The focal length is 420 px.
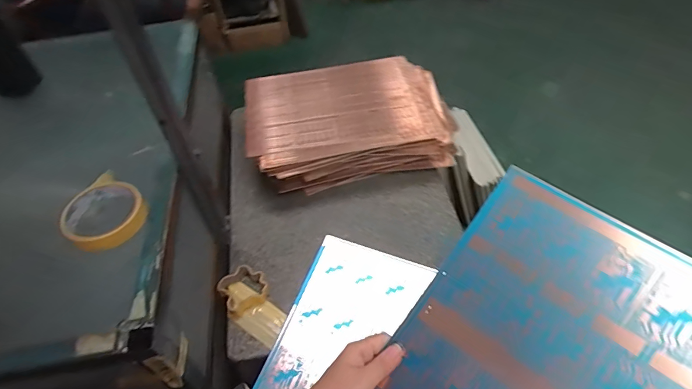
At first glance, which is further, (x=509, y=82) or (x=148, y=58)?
(x=509, y=82)

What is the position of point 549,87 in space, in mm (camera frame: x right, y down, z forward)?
(807, -426, 1679)

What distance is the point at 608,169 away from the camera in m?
1.490

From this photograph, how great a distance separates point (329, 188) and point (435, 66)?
1187 millimetres

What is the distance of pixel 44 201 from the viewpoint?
707 mm

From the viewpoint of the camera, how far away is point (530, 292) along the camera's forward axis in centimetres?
43.4

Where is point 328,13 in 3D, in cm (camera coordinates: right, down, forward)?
(-8.1, -85.7, 200.2)

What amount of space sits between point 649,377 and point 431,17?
189.1 cm

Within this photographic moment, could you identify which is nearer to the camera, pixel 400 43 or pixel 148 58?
pixel 148 58

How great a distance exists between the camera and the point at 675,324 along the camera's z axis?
38.5 cm

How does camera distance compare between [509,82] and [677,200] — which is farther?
[509,82]

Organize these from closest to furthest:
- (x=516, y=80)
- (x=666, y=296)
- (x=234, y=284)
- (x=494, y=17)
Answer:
(x=666, y=296), (x=234, y=284), (x=516, y=80), (x=494, y=17)

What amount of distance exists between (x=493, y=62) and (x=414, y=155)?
46.46 inches

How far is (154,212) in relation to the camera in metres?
0.503

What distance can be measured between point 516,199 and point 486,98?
137.1 centimetres

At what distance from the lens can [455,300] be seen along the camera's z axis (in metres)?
0.455

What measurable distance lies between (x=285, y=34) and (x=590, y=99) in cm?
134.6

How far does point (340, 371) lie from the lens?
0.446 meters

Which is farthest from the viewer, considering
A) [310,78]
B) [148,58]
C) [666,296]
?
[310,78]

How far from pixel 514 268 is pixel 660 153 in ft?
4.469

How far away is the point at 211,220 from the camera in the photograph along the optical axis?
2.133 feet

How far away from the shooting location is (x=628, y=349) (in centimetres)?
39.0

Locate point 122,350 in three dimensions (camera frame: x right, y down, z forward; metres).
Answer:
(-0.213, 0.148, 0.404)
